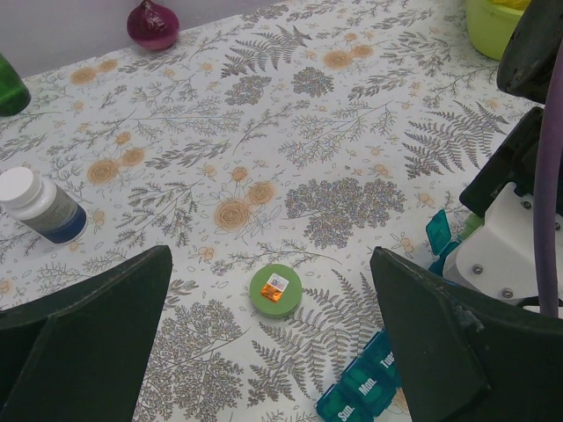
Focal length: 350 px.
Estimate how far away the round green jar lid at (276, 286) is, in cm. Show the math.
Physical size: about 5.0 cm
Edges: (276, 264), (276, 317)
Size in pixels = 317 - 264 = 53 px
Distance from the camera = focal length * physical size / size in pixels = 350 * 5.0 / 53 = 33.0 cm
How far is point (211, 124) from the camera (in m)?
0.455
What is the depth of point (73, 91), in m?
0.509
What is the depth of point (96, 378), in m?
0.089
